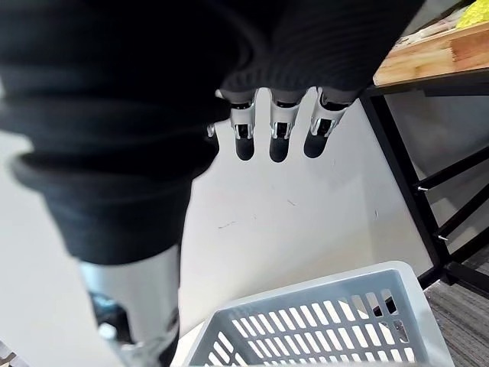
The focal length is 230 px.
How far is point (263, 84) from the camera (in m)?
0.080
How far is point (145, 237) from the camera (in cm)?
6.0
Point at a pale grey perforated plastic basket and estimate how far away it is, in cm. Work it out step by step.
Location: (367, 313)
Opposite edges: (214, 313), (432, 314)
Span in pixels = sqrt((432 - 214)^2 + (314 - 313)^2) = 218 px
Real span: about 28.7 cm
Depth = focal length * real span / span in pixels = 230 * 28.7 / 218 = 30.3 cm
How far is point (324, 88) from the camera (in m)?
0.095
